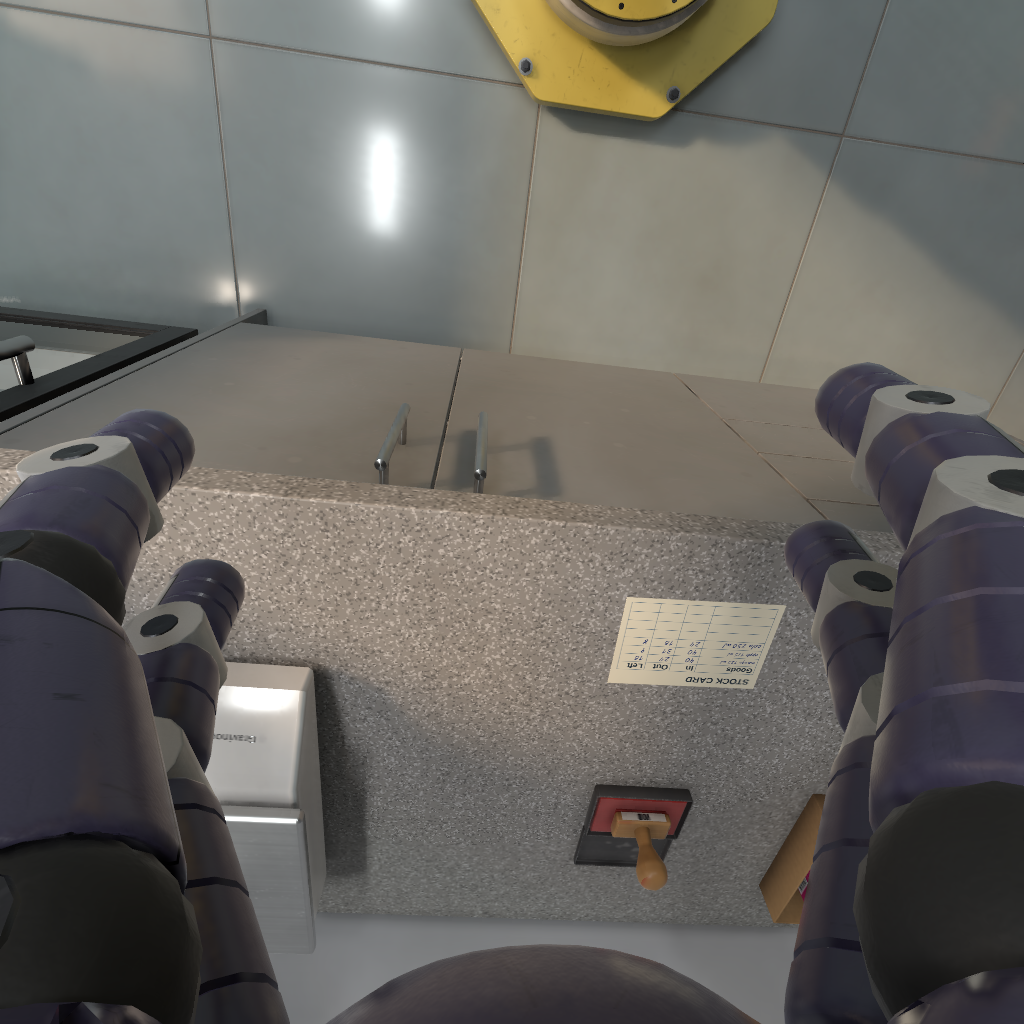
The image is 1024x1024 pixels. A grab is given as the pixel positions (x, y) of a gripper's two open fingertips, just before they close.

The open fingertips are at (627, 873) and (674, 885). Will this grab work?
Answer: No

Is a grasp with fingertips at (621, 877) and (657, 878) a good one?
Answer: No

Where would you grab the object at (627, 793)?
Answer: [[628, 856], [665, 857]]

